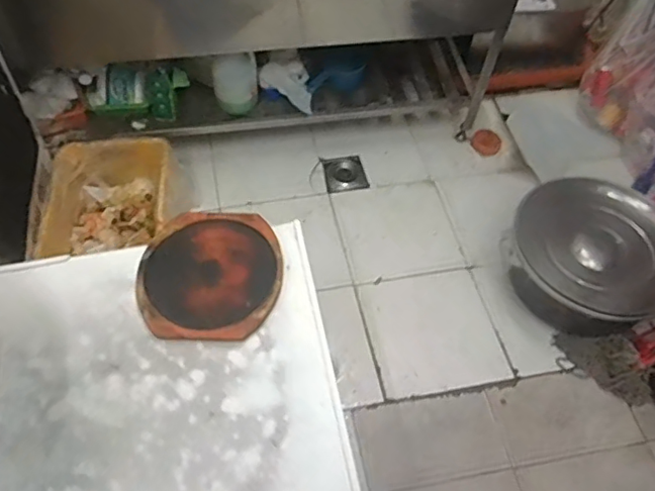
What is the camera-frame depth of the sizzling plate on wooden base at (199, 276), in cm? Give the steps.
Edge pixels: (135, 276), (283, 276)
Physical span parallel to the image plane: about 22.5 cm
Span in the image = 283 - 135 = 148 px
Focal length: about 560 px
Depth = focal length * physical span / span in the image = 560 * 22.5 / 148 = 85.1 cm
